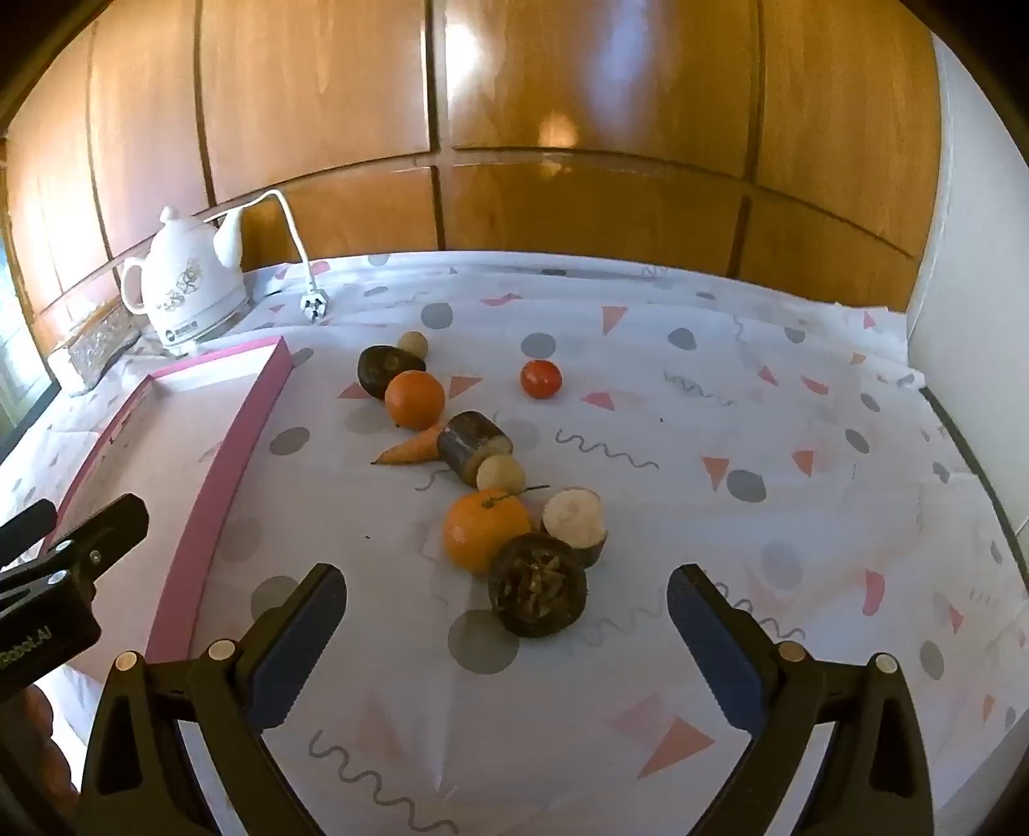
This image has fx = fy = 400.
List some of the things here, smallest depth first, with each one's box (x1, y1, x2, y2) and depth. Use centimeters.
- dark brown round fruit: [488, 533, 587, 638], 14.7 cm
- small beige potato: [476, 455, 526, 495], 20.1 cm
- orange carrot: [372, 423, 444, 465], 23.2 cm
- dark brown round fruit: [357, 345, 426, 400], 27.1 cm
- red tomato: [520, 359, 562, 399], 27.6 cm
- small beige potato: [397, 331, 429, 361], 30.8 cm

